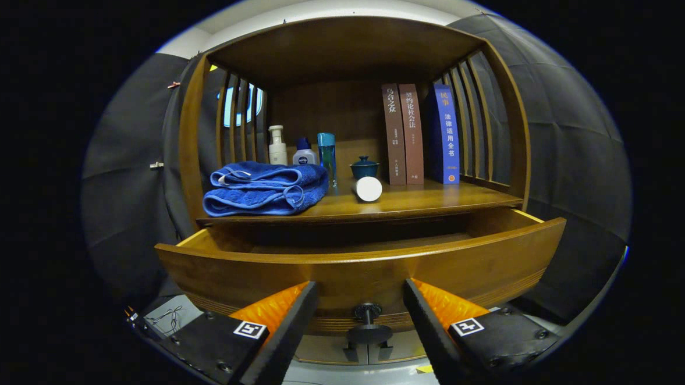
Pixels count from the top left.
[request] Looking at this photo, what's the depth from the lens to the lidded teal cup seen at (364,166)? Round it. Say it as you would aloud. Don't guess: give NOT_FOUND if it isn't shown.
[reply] Forty-five centimetres.
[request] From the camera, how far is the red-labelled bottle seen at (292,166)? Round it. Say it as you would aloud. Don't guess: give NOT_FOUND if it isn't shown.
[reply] NOT_FOUND
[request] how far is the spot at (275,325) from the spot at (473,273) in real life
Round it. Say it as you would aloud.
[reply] Seventeen centimetres.
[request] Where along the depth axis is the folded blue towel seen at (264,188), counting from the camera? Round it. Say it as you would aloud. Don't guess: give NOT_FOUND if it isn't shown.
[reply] Twenty-six centimetres.
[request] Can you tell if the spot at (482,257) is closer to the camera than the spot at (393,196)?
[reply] Yep.
